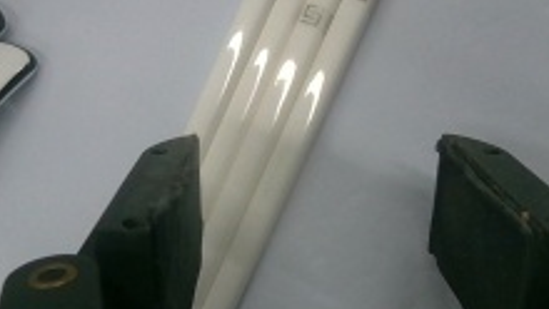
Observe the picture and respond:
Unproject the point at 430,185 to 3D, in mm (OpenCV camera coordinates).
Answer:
(34, 7, 117)

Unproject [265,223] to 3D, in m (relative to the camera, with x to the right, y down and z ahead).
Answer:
(-0.002, 0.015, 0.118)

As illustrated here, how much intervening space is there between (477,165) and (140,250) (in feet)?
0.166

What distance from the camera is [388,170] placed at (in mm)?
119

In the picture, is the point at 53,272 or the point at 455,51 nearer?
the point at 53,272

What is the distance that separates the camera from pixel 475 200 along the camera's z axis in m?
0.079

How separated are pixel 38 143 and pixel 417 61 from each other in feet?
0.309

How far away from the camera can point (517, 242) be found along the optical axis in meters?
0.069

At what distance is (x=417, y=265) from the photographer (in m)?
0.114

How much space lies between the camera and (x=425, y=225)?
115 millimetres

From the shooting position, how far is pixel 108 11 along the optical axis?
0.461ft

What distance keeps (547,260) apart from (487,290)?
1.3 cm

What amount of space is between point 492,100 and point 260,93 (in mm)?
51

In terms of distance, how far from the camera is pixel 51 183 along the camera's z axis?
13.2 cm

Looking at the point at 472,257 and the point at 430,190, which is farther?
the point at 430,190

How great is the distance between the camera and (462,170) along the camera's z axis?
0.272ft

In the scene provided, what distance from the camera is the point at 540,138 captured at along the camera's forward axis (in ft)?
0.380

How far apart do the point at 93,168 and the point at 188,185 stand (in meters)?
0.057

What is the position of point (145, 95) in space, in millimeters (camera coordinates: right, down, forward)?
(-32, -15, 133)

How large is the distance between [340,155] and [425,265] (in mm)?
29

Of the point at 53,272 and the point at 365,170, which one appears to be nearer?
the point at 53,272
